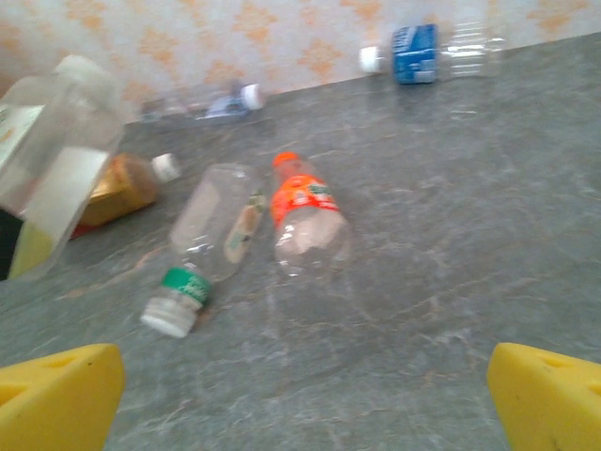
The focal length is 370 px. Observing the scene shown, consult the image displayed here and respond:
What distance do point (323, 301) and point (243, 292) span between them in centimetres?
7.6

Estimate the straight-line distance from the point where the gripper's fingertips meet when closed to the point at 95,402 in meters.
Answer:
0.050

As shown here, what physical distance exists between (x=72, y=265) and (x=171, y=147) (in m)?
0.200

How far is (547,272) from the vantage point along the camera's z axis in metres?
0.278

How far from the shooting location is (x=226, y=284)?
1.134 ft

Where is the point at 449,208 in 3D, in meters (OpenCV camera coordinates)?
(0.134, -0.013, 0.337)

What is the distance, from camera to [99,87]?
297 mm

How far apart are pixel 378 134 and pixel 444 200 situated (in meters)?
0.122

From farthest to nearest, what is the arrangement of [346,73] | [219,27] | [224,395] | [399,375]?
1. [346,73]
2. [219,27]
3. [224,395]
4. [399,375]

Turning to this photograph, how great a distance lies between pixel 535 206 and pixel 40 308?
49.6 centimetres

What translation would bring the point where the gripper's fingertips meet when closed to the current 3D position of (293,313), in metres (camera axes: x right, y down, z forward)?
(-0.009, 0.042, 0.217)

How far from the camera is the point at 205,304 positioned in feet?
1.106

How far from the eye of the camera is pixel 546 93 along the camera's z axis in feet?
1.305

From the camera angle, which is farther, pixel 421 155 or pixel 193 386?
pixel 421 155

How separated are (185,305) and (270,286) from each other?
76 mm

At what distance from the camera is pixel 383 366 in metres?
0.265

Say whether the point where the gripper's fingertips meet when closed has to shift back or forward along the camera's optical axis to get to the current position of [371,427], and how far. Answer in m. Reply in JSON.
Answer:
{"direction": "forward", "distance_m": 0.151}

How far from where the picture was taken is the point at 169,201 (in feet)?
1.453

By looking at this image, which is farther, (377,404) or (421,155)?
(421,155)

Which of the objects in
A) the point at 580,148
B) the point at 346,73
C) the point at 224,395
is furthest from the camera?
the point at 346,73

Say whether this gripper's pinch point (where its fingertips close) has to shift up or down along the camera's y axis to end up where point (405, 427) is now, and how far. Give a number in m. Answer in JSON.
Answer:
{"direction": "down", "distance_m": 0.099}

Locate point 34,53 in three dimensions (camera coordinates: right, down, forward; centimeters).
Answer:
(-38.9, -24.4, 52.5)

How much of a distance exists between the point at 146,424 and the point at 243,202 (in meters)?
0.197

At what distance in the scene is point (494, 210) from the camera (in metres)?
0.323

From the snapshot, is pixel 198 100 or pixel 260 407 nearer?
pixel 260 407

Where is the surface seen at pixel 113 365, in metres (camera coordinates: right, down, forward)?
(-0.047, 0.036, 0.090)

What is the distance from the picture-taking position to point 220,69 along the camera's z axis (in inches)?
20.47
